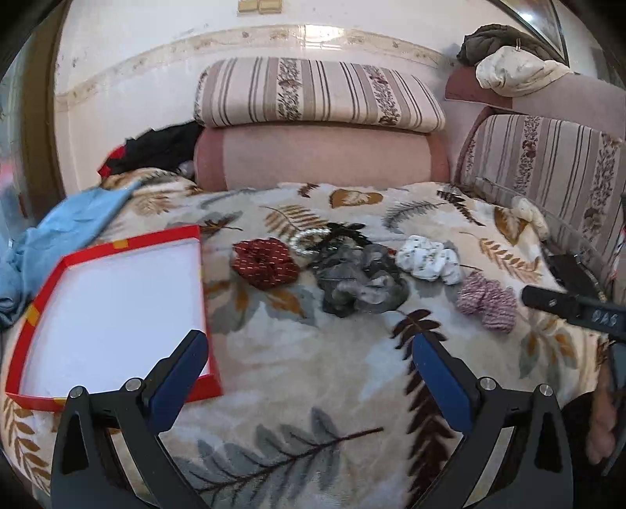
Question: The surface at <240, 302> — depth, in m? Just the number.
Answer: 0.244

Question: closer one? the surface at <240, 282> / the surface at <295, 331>
Answer: surface at <295, 331>

Question: Give me the range from the camera to the surface at <490, 105>. (Unit: m) Just the number.
Answer: 0.516

Question: Which sits in front relative to the camera, the surface at <340, 305> or the surface at <313, 386>?
Answer: surface at <313, 386>

Question: I'd like the distance from the camera to the surface at <375, 454>. (Unit: m) Just the number.
Answer: 0.117

